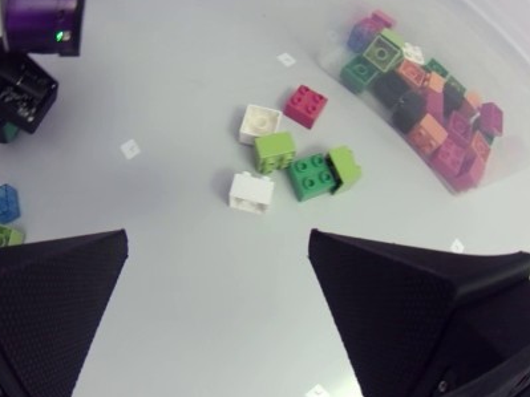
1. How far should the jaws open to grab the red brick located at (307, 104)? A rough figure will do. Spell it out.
three centimetres
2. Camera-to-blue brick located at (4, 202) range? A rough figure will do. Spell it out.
twenty-four centimetres
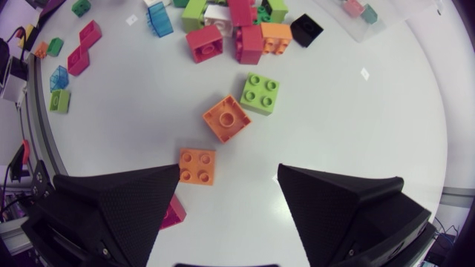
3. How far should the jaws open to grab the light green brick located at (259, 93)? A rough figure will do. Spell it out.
three centimetres
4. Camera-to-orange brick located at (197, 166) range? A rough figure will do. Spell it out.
fourteen centimetres
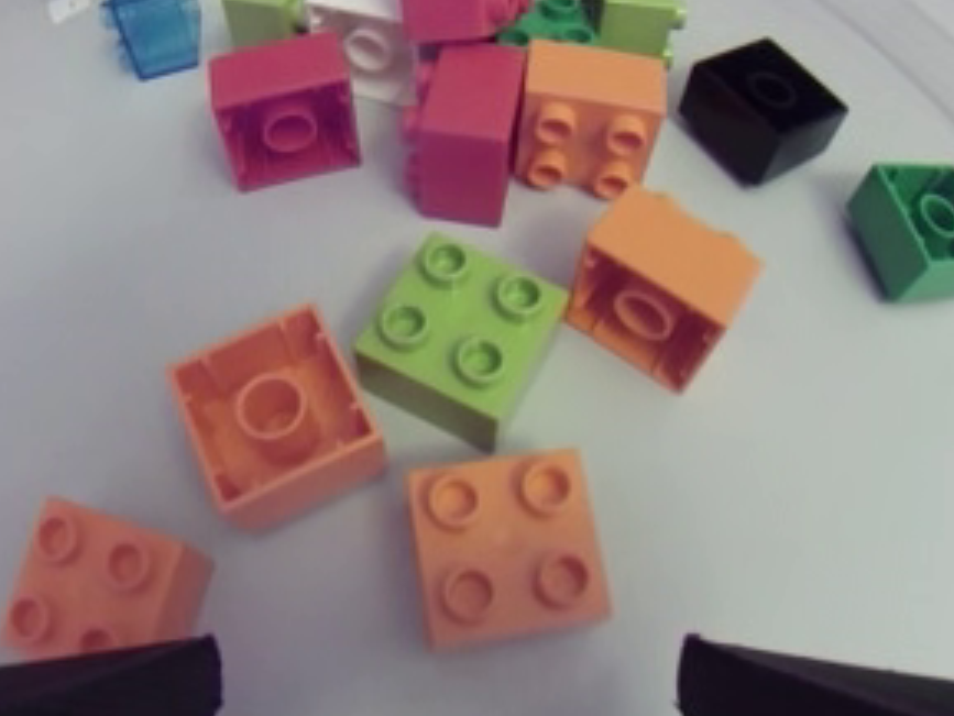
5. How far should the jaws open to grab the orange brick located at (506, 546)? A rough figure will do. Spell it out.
three centimetres
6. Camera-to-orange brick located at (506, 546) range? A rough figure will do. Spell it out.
thirteen centimetres
